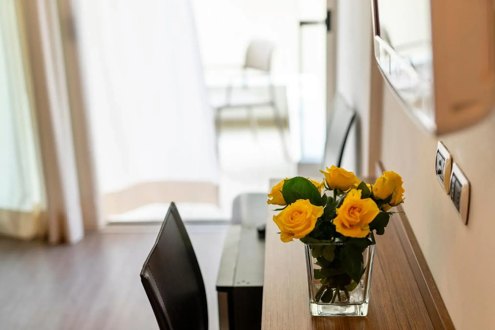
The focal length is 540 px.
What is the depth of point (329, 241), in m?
1.00
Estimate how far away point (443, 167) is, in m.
1.00
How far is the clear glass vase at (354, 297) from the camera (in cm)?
105.4
